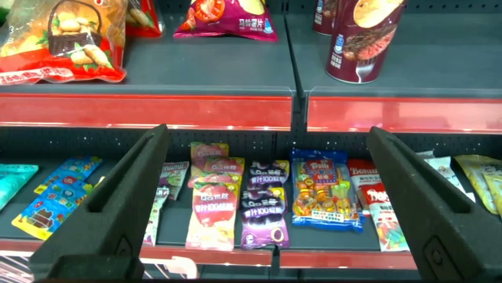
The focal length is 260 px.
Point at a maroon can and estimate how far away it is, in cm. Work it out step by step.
Position in the image: (366, 20)
Endpoints: (332, 33), (389, 43)
Size in the image = √((389 − 332)² + (43 − 33)²) = 58 px
Actual size ≈ 6.3 cm
Distance = focal length × actual size / size in the image = 260 × 6.3 / 58 = 28.2 cm
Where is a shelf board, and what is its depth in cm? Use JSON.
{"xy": [205, 82], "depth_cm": 31.2}
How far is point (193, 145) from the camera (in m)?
0.738
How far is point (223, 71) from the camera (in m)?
0.336
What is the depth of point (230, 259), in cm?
58.9
